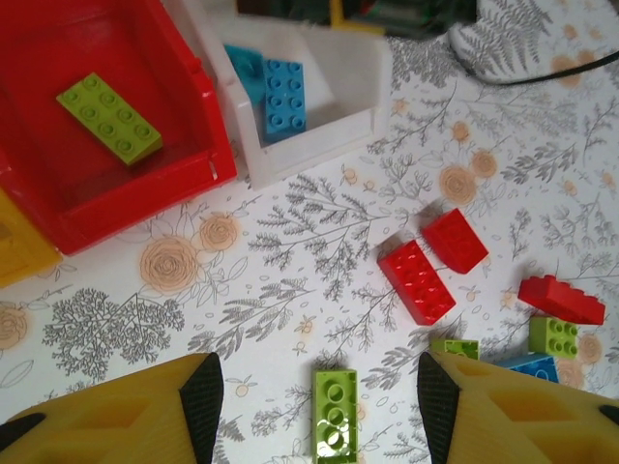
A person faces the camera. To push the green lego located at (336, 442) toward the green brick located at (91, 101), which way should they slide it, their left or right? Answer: right
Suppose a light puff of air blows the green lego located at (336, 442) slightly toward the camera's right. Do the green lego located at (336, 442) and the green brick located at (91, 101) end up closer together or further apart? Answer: further apart
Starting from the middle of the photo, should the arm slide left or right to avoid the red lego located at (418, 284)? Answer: left
